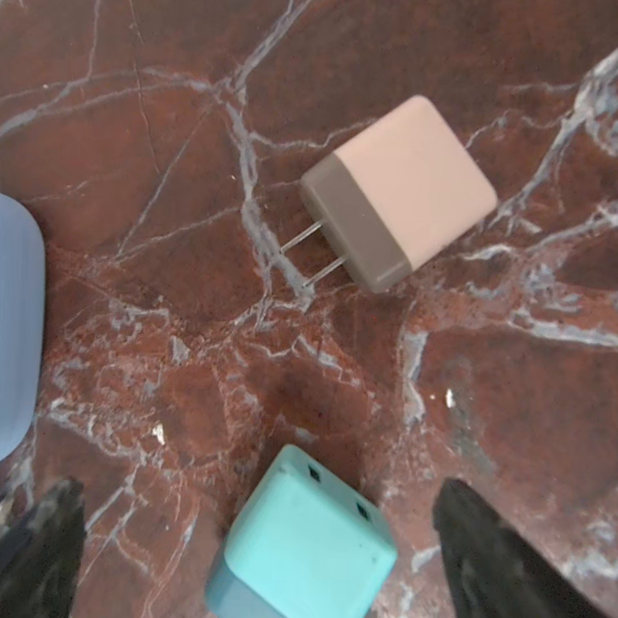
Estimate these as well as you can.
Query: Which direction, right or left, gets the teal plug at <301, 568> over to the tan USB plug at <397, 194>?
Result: Right
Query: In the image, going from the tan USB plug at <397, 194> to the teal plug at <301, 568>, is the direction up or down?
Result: Down
